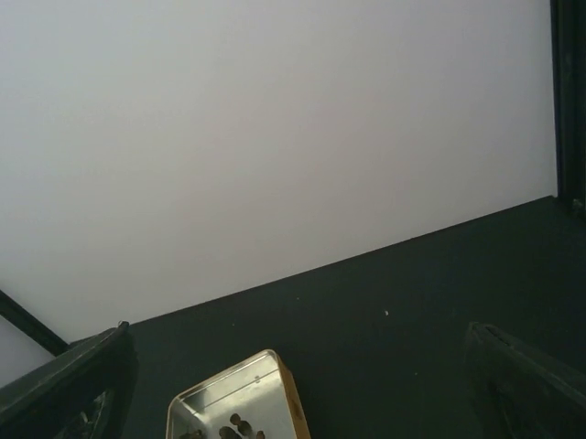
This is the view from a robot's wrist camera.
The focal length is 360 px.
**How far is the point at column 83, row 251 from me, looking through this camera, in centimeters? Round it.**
76 centimeters

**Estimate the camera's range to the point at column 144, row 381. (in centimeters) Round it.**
68 centimeters

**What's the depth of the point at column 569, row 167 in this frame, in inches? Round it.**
23 inches

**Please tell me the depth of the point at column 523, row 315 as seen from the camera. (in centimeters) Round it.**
47 centimeters

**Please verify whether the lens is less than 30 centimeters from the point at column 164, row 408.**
no

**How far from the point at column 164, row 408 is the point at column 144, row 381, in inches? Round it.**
4 inches

